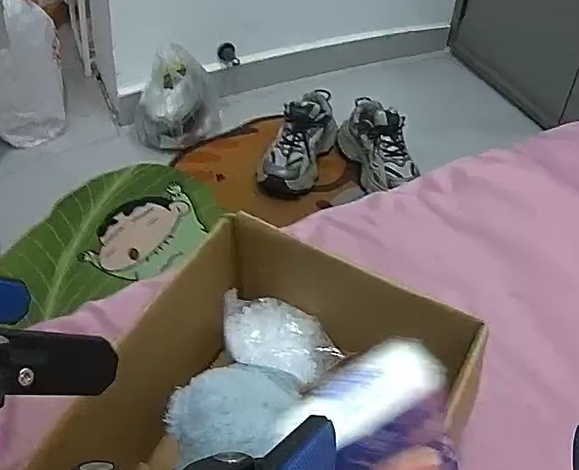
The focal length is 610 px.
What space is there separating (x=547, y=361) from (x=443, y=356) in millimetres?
110

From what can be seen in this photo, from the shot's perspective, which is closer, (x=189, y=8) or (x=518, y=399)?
(x=518, y=399)

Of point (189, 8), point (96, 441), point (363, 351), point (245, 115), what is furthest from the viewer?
point (245, 115)

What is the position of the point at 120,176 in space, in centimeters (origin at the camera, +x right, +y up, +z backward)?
(-35.3, 12.3, -124.1)

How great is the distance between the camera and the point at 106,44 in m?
1.299

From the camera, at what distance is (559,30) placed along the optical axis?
1286 millimetres

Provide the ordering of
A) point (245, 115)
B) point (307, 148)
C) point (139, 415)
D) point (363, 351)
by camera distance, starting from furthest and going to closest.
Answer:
1. point (245, 115)
2. point (307, 148)
3. point (363, 351)
4. point (139, 415)

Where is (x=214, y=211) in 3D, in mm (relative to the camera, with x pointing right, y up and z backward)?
(-144, 45, -1162)

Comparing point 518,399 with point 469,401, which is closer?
point 469,401

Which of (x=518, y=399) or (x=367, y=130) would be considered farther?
(x=367, y=130)

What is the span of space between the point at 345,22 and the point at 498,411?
4.279 feet

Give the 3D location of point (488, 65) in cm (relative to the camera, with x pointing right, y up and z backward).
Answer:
(51.6, 46.4, -155.2)

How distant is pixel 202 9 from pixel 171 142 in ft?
0.996

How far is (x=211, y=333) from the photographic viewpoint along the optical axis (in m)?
0.364

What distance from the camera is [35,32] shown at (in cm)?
116.1

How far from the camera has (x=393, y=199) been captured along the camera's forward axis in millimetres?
487

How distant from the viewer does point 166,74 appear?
1178 mm

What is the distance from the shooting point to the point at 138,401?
31.2cm

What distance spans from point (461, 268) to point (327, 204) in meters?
0.753

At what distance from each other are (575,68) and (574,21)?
11.1 cm

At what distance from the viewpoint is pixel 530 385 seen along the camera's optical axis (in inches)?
14.18

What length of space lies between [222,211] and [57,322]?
0.765 meters

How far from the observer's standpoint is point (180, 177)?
4.036ft
